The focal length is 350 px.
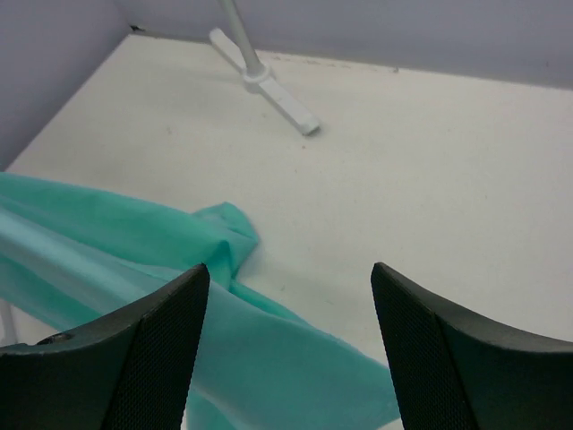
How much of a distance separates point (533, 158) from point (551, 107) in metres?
0.10

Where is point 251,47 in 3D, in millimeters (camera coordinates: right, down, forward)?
(-72, -296, 597)

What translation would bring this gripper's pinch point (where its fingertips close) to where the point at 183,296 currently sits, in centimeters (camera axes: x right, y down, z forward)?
(-3.4, 0.7, -3.5)

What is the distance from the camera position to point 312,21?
65.2 centimetres

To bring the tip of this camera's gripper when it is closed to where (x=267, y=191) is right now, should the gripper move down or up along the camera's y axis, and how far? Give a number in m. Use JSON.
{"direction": "up", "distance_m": 0.063}

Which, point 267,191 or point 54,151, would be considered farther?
point 54,151

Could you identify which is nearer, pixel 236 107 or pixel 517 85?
pixel 517 85

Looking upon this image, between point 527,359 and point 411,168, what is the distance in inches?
19.08

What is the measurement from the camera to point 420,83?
0.59 metres

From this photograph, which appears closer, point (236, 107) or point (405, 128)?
point (405, 128)

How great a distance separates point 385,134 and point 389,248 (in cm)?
19.4

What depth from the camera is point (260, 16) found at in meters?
0.69

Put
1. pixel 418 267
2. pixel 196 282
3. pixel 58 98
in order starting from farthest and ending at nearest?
pixel 58 98, pixel 418 267, pixel 196 282

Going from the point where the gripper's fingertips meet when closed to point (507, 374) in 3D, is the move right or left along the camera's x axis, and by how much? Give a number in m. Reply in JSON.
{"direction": "right", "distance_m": 0.037}

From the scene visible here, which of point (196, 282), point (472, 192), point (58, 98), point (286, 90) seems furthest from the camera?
point (58, 98)

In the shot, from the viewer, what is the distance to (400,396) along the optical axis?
111mm

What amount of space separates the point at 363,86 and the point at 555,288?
41.6 cm

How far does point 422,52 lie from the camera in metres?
0.61

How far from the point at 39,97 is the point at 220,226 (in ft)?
1.96

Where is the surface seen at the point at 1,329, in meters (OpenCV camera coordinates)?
(-0.415, 0.154, 0.495)

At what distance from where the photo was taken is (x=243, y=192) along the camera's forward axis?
0.55 metres

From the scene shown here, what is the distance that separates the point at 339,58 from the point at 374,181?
0.959 ft

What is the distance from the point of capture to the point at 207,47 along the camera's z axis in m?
0.76

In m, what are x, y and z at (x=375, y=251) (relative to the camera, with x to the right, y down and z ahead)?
(0.107, 0.040, 0.460)

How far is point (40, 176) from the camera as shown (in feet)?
2.18

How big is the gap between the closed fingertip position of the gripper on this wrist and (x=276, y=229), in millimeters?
356

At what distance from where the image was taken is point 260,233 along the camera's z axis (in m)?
0.51
